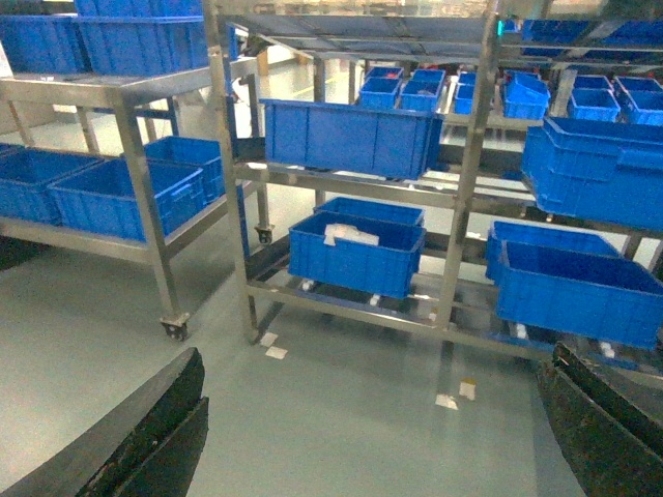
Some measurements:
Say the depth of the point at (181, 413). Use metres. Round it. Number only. 0.1
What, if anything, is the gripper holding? The gripper isn't holding anything.
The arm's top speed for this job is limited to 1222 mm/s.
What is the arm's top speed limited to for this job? The arm's top speed is limited to 1222 mm/s.
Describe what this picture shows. Two dark gripper fingers reach in from the bottom corners over a smooth greyish floor, facing metal racks that hold many blue bins.
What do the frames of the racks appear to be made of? Bare grey metal
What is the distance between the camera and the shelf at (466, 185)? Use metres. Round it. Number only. 1.0
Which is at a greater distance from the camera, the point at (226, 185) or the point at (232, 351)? point at (232, 351)
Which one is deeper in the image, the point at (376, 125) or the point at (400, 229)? point at (400, 229)
